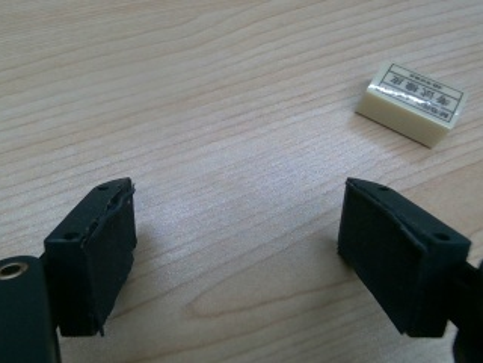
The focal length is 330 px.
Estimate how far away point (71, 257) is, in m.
0.064
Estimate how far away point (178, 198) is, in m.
0.115
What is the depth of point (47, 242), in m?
0.064
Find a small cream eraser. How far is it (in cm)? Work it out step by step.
Position in the image: (411, 102)
Edge pixels: (398, 130), (424, 76)
Apparent size = √((424 - 398)² + (130 - 76)²) = 60 px
Real size ≈ 2.3 cm
Distance = focal length × real size / apparent size = 330 × 2.3 / 60 = 12.6 cm
